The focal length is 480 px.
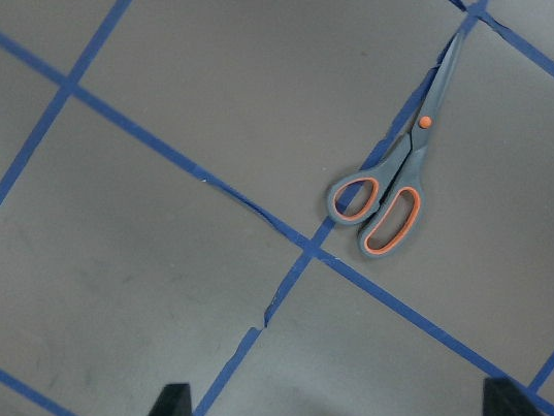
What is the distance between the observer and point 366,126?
0.398m

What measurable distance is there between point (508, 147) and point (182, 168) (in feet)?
0.902

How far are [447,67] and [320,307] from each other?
0.744ft

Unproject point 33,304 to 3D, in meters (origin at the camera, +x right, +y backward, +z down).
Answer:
(-0.206, -0.412, 0.081)

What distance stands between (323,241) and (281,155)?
3.18 inches

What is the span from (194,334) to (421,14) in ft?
1.077

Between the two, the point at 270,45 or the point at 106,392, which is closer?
the point at 270,45

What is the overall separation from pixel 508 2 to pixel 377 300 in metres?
0.271

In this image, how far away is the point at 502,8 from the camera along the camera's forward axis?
38.9 cm

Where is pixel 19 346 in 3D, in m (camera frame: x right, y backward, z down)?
(-0.220, -0.415, 0.118)

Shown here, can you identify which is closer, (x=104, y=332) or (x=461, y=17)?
(x=461, y=17)

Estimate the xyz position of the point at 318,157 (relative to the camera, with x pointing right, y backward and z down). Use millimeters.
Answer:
(35, -401, -42)

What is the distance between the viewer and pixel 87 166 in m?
0.402

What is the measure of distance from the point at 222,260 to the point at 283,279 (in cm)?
5.4

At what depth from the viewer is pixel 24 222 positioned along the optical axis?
15.99 inches

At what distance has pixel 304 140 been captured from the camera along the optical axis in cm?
39.9

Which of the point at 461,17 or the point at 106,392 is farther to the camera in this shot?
the point at 106,392

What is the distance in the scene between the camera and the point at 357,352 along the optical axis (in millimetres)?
415

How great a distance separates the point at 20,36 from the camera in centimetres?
39.3

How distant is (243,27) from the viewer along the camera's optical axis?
392 millimetres

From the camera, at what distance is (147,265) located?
0.409 meters
